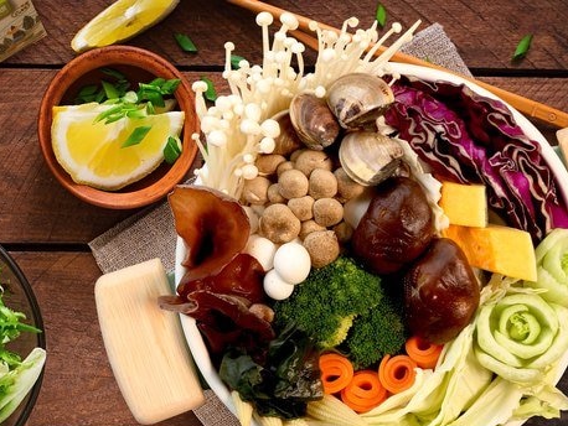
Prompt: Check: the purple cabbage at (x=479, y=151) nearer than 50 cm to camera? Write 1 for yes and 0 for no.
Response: 0

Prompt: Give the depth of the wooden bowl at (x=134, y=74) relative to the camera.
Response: Around 88.3 cm.

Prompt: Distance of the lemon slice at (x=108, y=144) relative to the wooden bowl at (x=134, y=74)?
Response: Around 5.4 cm.

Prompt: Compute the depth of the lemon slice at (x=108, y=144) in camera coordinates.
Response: Around 86.1 cm.

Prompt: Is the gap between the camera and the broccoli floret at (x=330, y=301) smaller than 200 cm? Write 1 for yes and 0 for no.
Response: 1

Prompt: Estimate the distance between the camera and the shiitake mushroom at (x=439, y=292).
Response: Around 72.9 cm.

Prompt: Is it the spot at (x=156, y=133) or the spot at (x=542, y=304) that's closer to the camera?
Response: The spot at (x=542, y=304).

